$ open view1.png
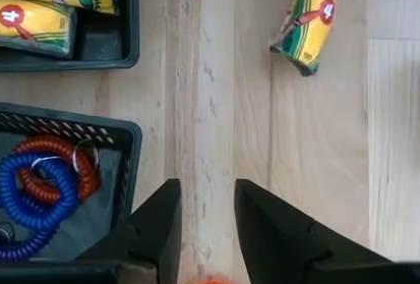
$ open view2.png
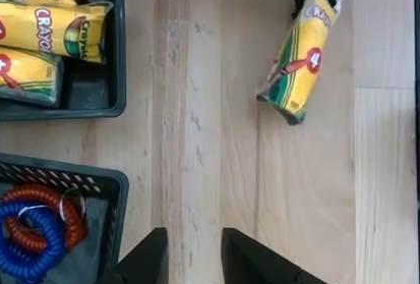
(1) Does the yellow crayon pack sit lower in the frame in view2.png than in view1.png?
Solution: Yes
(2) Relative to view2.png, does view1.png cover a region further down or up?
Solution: Down
